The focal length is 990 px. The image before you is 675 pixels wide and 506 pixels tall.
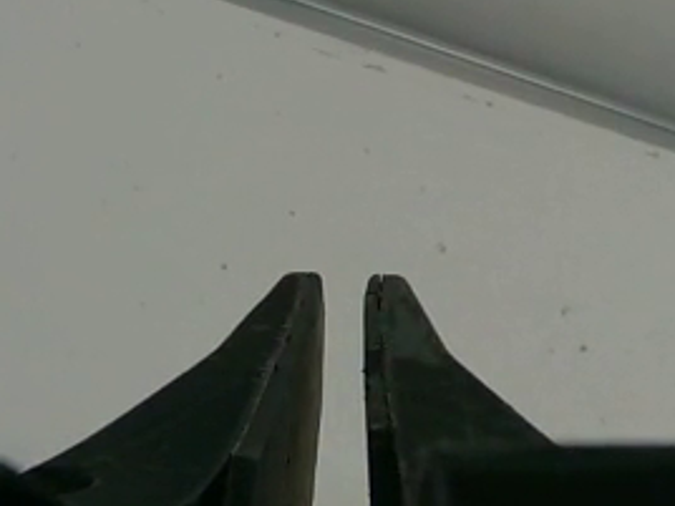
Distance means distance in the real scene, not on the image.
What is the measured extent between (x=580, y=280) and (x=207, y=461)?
569mm

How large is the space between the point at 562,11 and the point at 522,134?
11.6 cm

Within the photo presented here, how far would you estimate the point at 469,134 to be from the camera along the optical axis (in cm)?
66.7

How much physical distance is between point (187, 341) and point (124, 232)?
0.231 ft

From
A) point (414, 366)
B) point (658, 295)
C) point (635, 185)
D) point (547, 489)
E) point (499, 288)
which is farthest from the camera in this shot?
point (635, 185)

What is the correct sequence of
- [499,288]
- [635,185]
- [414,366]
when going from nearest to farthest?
[414,366] < [499,288] < [635,185]

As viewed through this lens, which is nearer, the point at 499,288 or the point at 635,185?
the point at 499,288

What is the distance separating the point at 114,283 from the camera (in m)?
0.508

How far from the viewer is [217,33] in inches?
25.13

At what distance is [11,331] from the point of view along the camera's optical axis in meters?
0.476

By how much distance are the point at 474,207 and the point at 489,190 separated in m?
0.022

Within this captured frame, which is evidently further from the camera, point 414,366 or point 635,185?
point 635,185

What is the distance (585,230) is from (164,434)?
594 millimetres

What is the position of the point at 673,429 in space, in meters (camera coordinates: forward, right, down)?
(0.582, 0.199, 0.104)

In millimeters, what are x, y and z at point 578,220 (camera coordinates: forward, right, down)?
(656, 162, -22)

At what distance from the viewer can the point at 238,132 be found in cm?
59.6

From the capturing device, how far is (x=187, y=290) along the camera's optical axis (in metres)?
0.521

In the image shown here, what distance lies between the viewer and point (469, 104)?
68.4 centimetres

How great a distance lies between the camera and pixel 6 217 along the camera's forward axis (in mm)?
508

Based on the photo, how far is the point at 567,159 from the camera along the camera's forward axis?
0.688 m

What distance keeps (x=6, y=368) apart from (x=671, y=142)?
52.4 cm

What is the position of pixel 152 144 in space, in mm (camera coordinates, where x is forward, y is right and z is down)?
(567, -106, -63)

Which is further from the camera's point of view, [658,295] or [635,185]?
[635,185]
